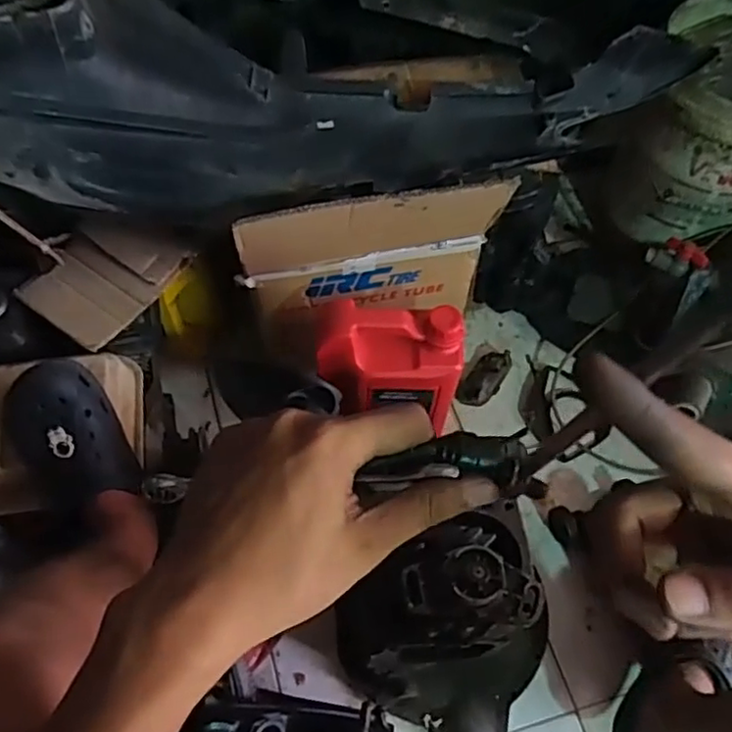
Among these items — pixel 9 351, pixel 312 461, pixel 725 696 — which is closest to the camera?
pixel 312 461

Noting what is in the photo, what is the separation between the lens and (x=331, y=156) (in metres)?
0.924

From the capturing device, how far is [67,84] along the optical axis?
773 mm

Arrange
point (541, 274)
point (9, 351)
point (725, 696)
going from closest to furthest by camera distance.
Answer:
point (725, 696) → point (9, 351) → point (541, 274)

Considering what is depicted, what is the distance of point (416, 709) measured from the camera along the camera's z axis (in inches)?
35.12

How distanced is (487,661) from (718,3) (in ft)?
3.932

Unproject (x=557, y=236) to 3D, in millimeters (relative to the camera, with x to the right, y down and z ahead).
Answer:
(400, -267, 1410)

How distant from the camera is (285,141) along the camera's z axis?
0.914 meters

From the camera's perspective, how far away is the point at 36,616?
34.6cm

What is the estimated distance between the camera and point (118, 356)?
34.73 inches

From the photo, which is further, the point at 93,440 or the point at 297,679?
the point at 297,679

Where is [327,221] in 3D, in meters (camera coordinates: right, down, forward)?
(-0.048, -0.177, 0.829)

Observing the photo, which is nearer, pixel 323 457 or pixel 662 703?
pixel 323 457

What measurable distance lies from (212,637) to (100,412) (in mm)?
538

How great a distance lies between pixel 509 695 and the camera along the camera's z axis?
2.945 ft

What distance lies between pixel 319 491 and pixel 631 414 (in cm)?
11.8

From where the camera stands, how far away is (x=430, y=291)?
1.060 m

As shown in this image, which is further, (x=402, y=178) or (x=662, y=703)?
(x=402, y=178)

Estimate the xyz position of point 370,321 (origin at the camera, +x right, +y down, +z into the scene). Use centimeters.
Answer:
(0.6, -5.5, 85.4)

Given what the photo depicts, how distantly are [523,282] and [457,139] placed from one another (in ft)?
1.138

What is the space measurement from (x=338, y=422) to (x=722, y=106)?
1046 millimetres

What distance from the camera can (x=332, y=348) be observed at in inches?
33.95

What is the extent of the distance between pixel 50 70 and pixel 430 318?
1.722ft
